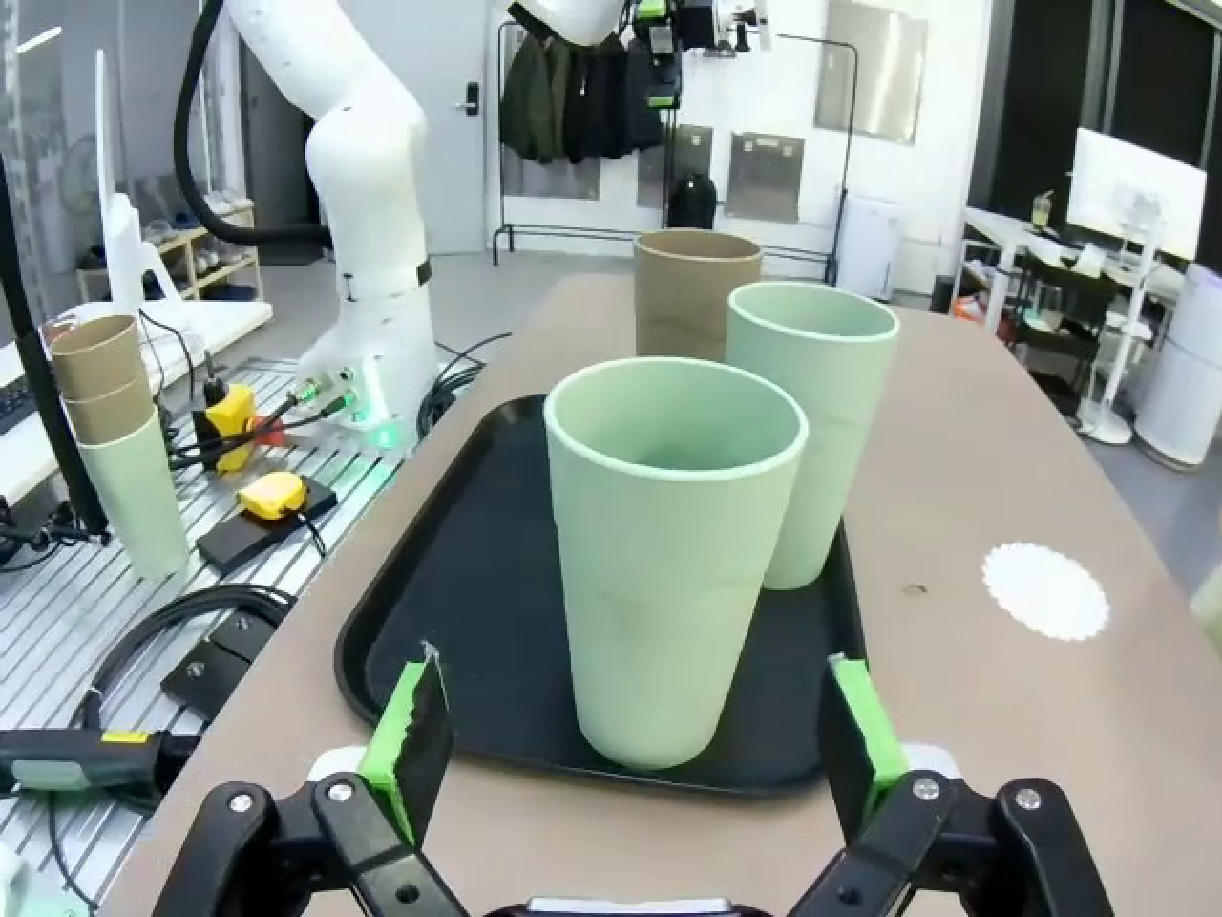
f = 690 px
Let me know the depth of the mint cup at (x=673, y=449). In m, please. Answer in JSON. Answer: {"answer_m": 0.273}
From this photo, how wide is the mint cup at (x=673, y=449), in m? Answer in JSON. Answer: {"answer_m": 0.072}
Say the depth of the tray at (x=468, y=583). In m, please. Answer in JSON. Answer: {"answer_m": 0.383}
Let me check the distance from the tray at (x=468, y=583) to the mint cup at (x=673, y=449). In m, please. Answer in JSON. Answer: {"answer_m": 0.168}
